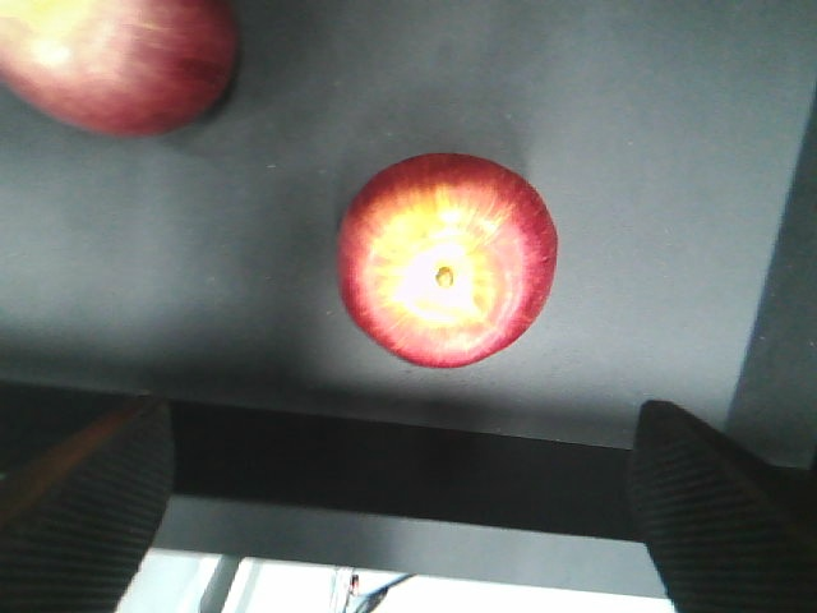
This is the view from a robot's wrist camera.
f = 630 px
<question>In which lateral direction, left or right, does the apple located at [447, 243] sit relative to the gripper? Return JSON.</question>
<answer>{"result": "right"}</answer>
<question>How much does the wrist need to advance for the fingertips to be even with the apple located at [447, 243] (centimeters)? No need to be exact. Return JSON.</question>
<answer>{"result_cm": 9}</answer>
